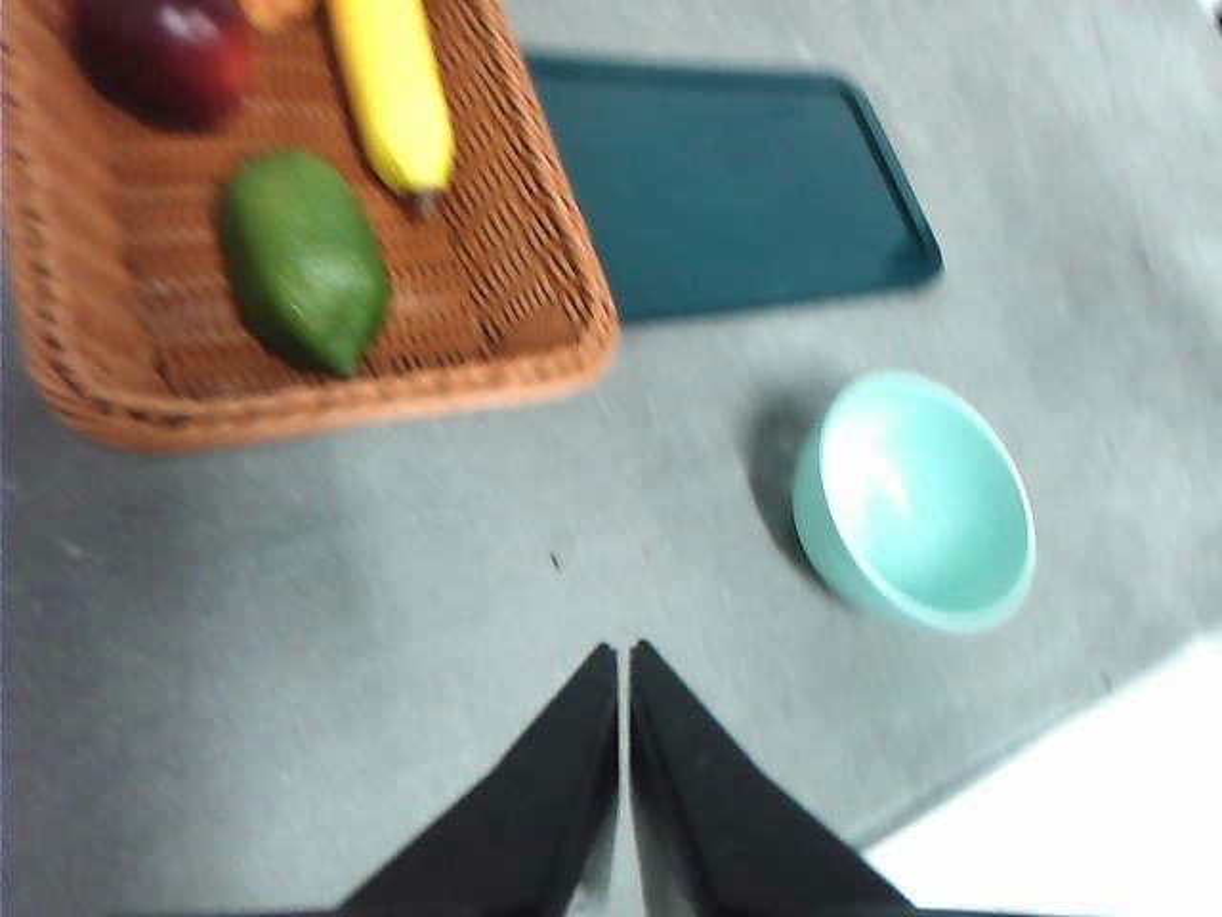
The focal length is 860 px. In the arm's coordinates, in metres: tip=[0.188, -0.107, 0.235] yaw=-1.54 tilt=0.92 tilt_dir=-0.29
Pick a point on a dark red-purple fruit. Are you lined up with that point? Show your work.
Dark red-purple fruit: at (163, 48)
Going straight down, the gripper lands at: (389, 824)
Offset right in the picture ≈ -0.122 m
Offset up in the picture ≈ 0.247 m
Picture right, in the arm's axes = (cos(yaw), sin(yaw)) = (cos(-1.54), sin(-1.54)) = (0.031, -1.000)
Picture up, in the arm's axes = (-sin(yaw), cos(yaw)) = (1.000, 0.031)
Move = offset right × picture right + offset up × picture up = -0.122 × (0.031, -1.000) + 0.247 × (1.000, 0.031) = (0.243, 0.130) m
Target = tip + move = (0.188, -0.107) + (0.243, 0.130) = (0.431, 0.023) m
Length of the move = √(0.243² + 0.130²) = 0.276 m
Lined up (within 0.02 m)? 0.276 ≥ 0.02, so no
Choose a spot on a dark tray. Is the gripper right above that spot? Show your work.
Dark tray: at (726, 182)
Going straight down, the gripper lands at: (389, 824)
Offset right in the picture ≈ 0.146 m
Offset up in the picture ≈ 0.343 m
Picture right, in the arm's axes = (cos(yaw), sin(yaw)) = (cos(-1.54), sin(-1.54)) = (0.031, -1.000)
Picture up, in the arm's axes = (-sin(yaw), cos(yaw)) = (1.000, 0.031)
Move = offset right × picture right + offset up × picture up = 0.146 × (0.031, -1.000) + 0.343 × (1.000, 0.031) = (0.348, -0.135) m
Target = tip + move = (0.188, -0.107) + (0.348, -0.135) = (0.536, -0.242) m
Length of the move = √(0.348² + (-0.135)²) = 0.373 m
Lined up (within 0.02 m)? 0.373 ≥ 0.02, so no
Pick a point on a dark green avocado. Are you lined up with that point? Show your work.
Dark green avocado: at (302, 262)
Going straight down, the gripper lands at: (389, 824)
Offset right in the picture ≈ -0.062 m
Offset up in the picture ≈ 0.171 m
Picture right, in the arm's axes = (cos(yaw), sin(yaw)) = (cos(-1.54), sin(-1.54)) = (0.031, -1.000)
Picture up, in the arm's axes = (-sin(yaw), cos(yaw)) = (1.000, 0.031)
Move = offset right × picture right + offset up × picture up = -0.062 × (0.031, -1.000) + 0.171 × (1.000, 0.031) = (0.169, 0.067) m
Target = tip + move = (0.188, -0.107) + (0.169, 0.067) = (0.357, -0.040) m
Length of the move = √(0.169² + 0.067²) = 0.182 m
Lined up (within 0.02 m)? 0.182 ≥ 0.02, so no
